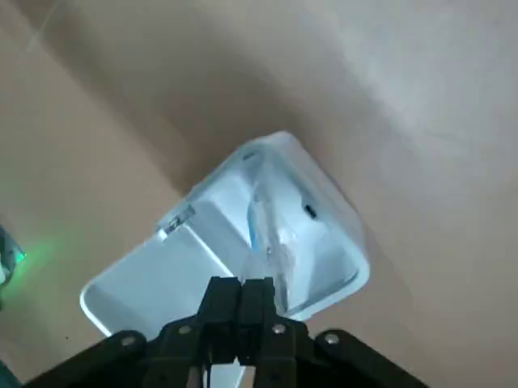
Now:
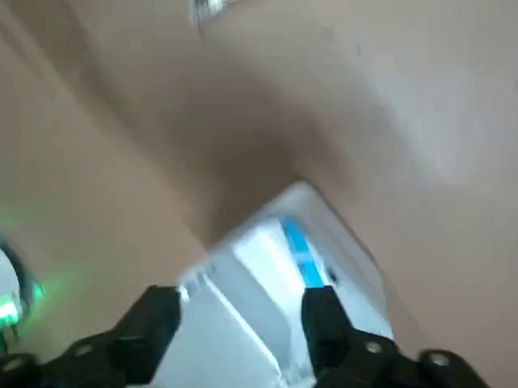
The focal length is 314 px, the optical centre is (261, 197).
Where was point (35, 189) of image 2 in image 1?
[11, 149]
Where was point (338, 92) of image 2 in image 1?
[316, 35]
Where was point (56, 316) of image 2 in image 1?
[39, 280]
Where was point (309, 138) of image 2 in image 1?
[287, 85]
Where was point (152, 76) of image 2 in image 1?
[127, 24]
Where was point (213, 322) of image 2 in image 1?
[191, 261]
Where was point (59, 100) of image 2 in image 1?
[31, 52]
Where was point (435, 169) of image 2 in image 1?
[411, 112]
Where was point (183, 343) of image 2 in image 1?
[160, 277]
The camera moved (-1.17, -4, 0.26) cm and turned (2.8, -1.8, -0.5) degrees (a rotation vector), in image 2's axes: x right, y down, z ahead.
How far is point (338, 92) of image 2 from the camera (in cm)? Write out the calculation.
In image 1: (316, 35)
Lens distortion: small
With the camera's turn undone = (316, 35) rotated by (-2.8, 1.8, 0.5) degrees = (326, 54)
Shift in y = 54 - 92 = -38 px
Pixels from centre = 54 - 197 = -143 px
Depth = (focal length * move down - pixels from centre * move ahead) / shift = (314 * (-4) - (-143) * 0.26) / (-38) = (-1256 - (-37.18)) / (-38) = -1218.82 / (-38) = 32.1 cm
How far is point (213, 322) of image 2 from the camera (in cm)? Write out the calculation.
In image 1: (191, 261)
Lens distortion: small
With the camera's turn undone = (191, 261) rotated by (-2.8, 1.8, 0.5) degrees = (200, 276)
Shift in y = 276 - 322 = -46 px
Pixels from centre = 276 - 197 = 79 px
Depth = (focal length * move down - pixels from centre * move ahead) / shift = (314 * (-4) - 79 * 0.26) / (-46) = (-1256 - 20.54) / (-46) = -1276.54 / (-46) = 27.8 cm
